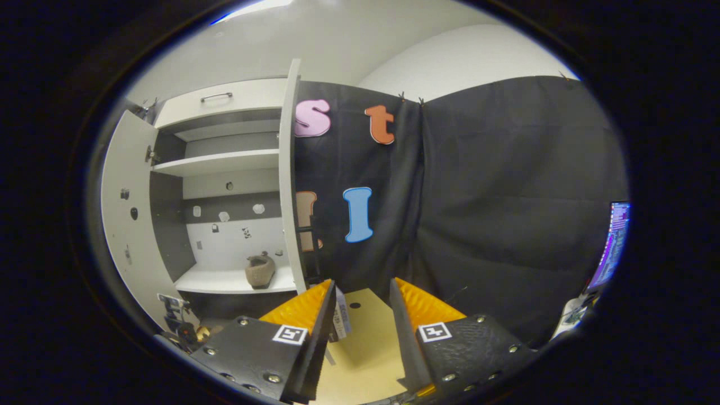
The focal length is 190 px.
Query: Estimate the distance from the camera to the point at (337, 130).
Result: 83.2 centimetres
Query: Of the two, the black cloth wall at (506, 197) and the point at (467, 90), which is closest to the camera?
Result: The black cloth wall at (506, 197)
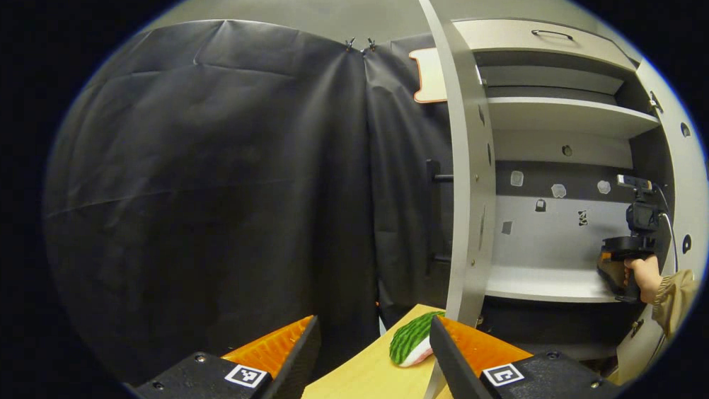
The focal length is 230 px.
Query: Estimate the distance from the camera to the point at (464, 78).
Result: 20.1 centimetres
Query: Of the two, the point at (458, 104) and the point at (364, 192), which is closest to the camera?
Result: The point at (458, 104)
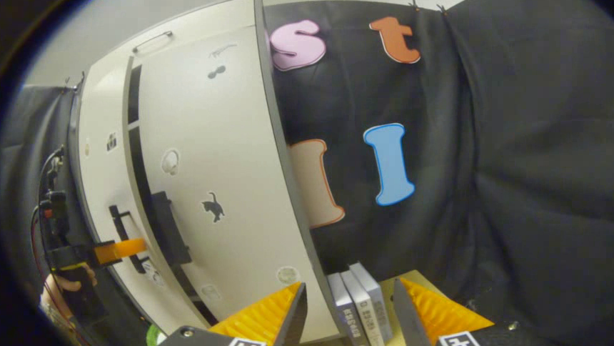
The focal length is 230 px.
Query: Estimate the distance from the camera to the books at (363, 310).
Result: 42.3 centimetres
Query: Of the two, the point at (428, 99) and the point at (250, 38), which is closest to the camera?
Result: The point at (250, 38)
